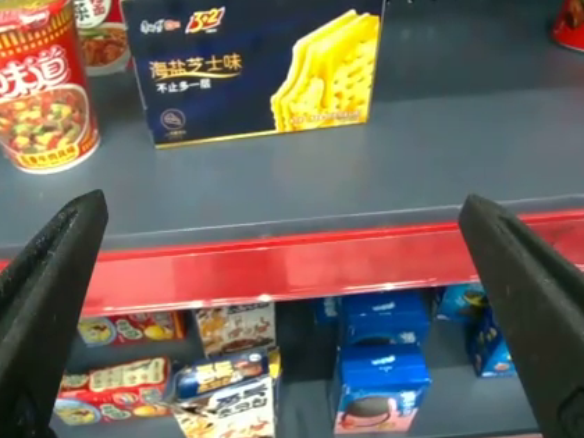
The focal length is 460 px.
Find the distance between the spot at (17, 174) and the camera. Give it in m. No need to be exact. Reply in plain English. -> Estimated at 0.30 m.
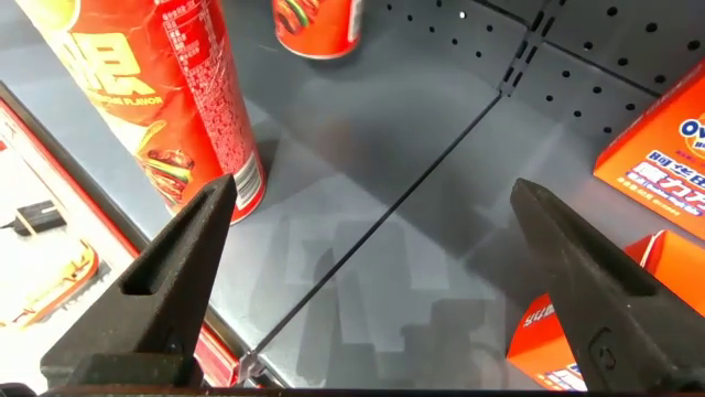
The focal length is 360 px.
Find the distance between the spot at (258, 132) and the camera. Give it in m. No need to be exact. Reply in plain English. -> Estimated at 0.29 m.
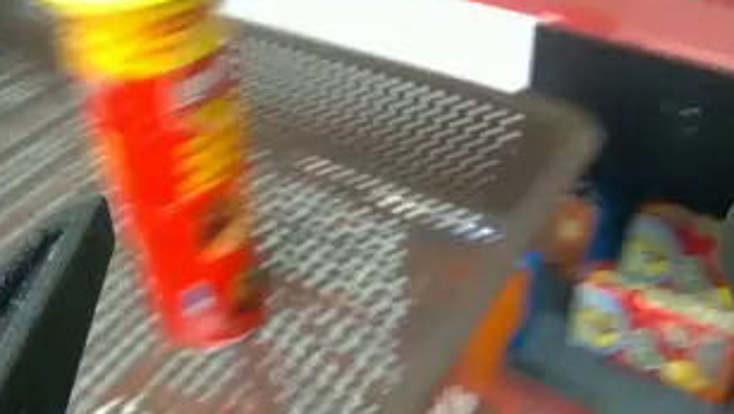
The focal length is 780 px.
Find the distance between the spot at (340, 68) and the camera. Give it in m. No need to be exact. Reply in plain English. -> Estimated at 0.50 m.
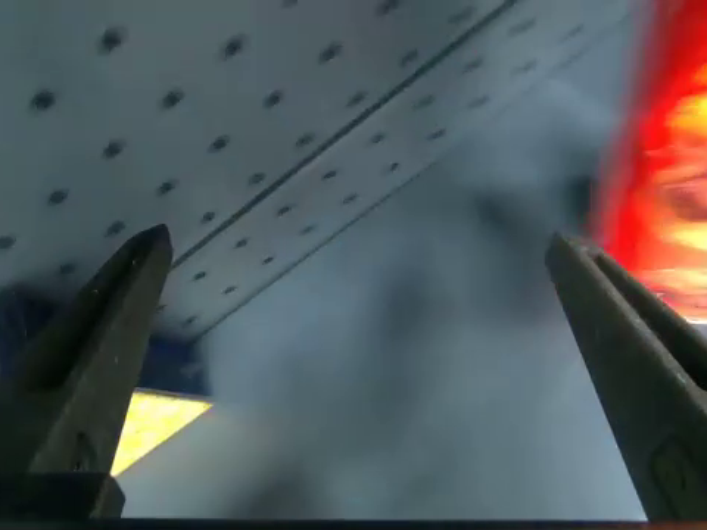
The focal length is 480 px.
Find the distance between the spot at (87, 167) and the camera. Give it in m. No need to be exact. Reply in plain English. -> Estimated at 0.14 m.
